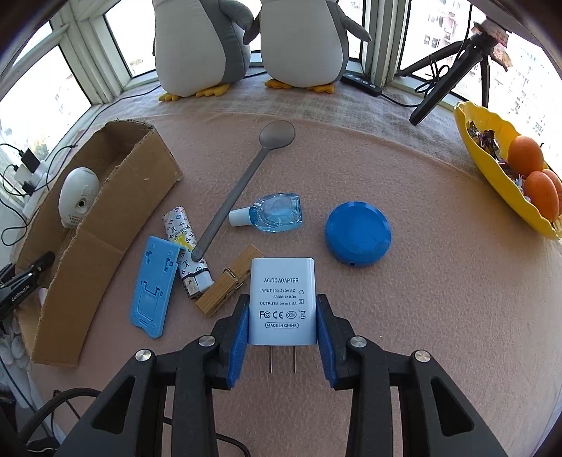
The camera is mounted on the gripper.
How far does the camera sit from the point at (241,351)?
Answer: 0.084 m
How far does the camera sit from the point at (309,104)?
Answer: 0.238 m
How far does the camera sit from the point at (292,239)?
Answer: 0.162 m
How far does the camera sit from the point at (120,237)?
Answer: 0.153 m
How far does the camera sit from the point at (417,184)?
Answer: 0.175 m
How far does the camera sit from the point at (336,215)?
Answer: 0.153 m
